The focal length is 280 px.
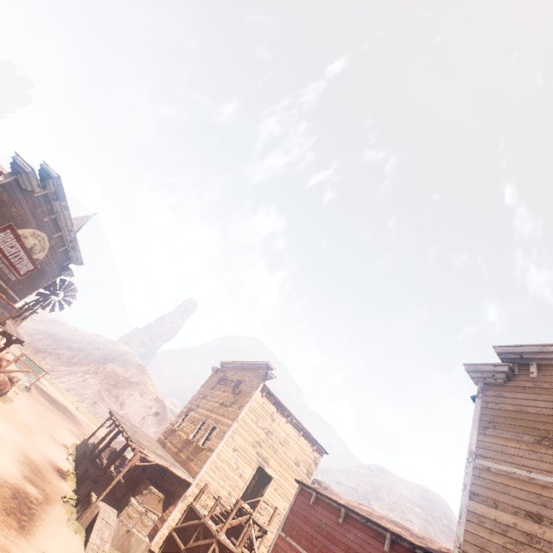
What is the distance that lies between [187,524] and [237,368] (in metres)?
11.8

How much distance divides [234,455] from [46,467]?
10822 mm

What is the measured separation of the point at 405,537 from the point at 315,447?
13.0m

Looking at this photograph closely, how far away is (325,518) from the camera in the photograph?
39.0ft

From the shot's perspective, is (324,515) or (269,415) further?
(269,415)

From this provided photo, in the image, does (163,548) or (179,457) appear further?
(179,457)

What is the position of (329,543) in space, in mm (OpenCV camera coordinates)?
(2119, 10662, 11023)

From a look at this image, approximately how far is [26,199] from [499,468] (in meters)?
18.4

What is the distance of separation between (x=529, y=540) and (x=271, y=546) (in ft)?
35.2

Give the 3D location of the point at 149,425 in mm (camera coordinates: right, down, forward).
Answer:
(-24436, 28772, 53375)

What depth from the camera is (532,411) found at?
768 centimetres

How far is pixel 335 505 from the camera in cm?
1202

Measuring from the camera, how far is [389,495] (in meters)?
73.2

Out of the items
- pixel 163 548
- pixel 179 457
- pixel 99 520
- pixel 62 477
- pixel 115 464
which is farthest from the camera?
pixel 115 464

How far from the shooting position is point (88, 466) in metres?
18.0

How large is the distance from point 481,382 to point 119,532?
1805 centimetres

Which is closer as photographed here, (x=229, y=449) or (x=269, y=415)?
(x=229, y=449)

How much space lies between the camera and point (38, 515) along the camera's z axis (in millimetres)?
11375

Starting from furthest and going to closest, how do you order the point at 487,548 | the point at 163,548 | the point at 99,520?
the point at 163,548
the point at 99,520
the point at 487,548

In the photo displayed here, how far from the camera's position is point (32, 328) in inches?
2606

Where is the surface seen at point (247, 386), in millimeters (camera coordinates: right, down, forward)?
(-2239, 8523, 21391)

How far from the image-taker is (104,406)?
5041 cm

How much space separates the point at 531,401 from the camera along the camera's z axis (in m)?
7.90
